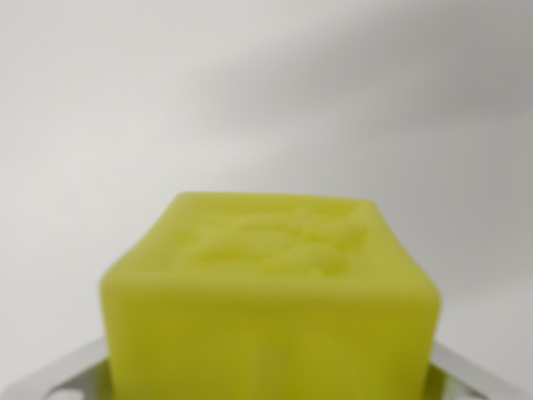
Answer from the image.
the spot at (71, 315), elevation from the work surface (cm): 0.0
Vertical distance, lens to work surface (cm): 28.9
